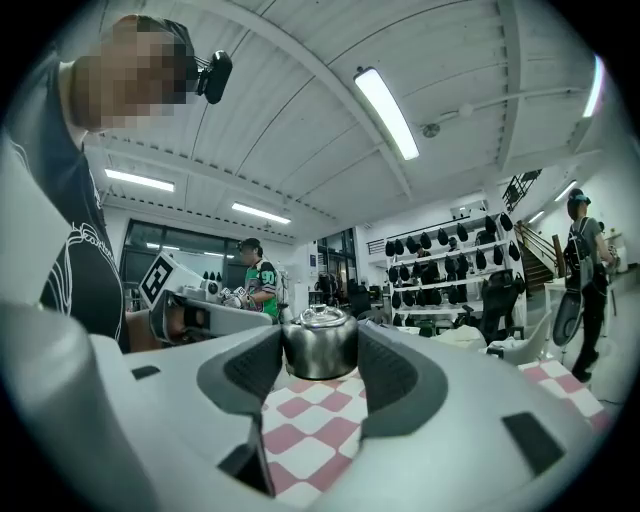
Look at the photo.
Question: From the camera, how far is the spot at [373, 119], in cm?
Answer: Approx. 132.2 centimeters.

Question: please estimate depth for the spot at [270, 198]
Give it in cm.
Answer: Approx. 254.4 centimeters.

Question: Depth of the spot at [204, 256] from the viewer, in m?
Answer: Approx. 3.409 meters.

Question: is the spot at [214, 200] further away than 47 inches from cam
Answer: Yes.

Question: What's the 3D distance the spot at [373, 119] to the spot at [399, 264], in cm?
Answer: Approx. 203.3 centimeters.

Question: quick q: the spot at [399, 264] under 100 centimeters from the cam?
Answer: No.

